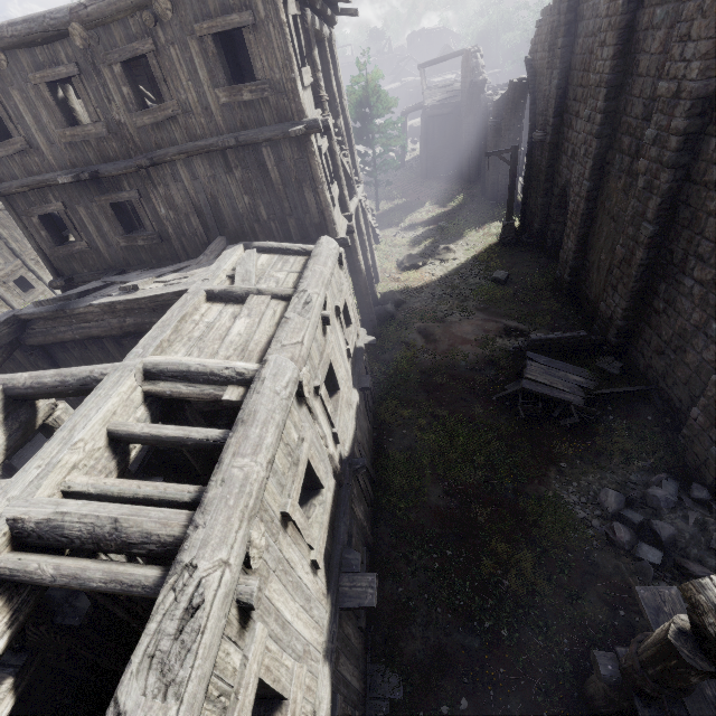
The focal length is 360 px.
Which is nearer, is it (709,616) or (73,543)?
(709,616)

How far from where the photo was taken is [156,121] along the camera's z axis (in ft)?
28.8

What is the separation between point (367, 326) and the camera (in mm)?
14156

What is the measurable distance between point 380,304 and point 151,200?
31.9 feet

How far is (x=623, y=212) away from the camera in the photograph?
11.2 meters

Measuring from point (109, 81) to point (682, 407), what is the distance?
16.2 m

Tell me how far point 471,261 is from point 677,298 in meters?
10.8

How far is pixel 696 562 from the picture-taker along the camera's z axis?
22.7ft

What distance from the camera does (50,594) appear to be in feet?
19.1

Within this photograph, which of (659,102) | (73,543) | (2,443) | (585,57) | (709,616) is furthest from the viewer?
(585,57)

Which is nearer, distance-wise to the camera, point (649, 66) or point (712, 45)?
point (712, 45)

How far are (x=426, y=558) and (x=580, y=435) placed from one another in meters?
5.68

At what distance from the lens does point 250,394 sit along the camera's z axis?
169 inches

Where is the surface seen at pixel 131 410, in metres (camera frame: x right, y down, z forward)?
(-3.04, 0.70, 4.80)

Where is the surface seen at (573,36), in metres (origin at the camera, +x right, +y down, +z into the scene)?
(8.38, -12.51, 13.93)

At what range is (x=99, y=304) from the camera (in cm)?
723

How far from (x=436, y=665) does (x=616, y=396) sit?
849 cm

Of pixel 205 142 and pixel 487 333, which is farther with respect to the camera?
pixel 487 333

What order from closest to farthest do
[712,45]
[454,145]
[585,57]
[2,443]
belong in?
[2,443] < [712,45] < [585,57] < [454,145]

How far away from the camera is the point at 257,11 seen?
7461mm

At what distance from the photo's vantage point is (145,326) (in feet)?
24.3

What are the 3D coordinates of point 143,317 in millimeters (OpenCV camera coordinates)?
(-4388, -836, 7332)

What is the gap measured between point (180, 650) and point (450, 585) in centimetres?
643
